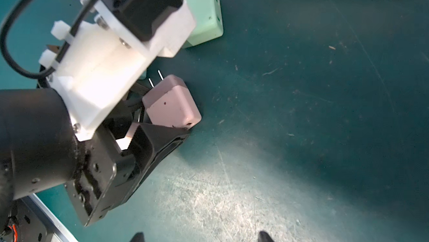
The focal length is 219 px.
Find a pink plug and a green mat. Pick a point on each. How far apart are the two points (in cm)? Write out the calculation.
Pink plug: pixel (173, 104), depth ~ 19.6 cm
Green mat: pixel (357, 142), depth ~ 16.2 cm
Difference across the image ~ 14.3 cm
Depth difference = 19.6 - 16.2 = 3.4 cm
Total distance = sqrt(difference across the image**2 + depth difference**2) = sqrt(14.3**2 + 3.4**2) = 14.7 cm
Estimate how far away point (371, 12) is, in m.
0.16
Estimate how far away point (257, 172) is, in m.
0.19
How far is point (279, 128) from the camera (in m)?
0.18
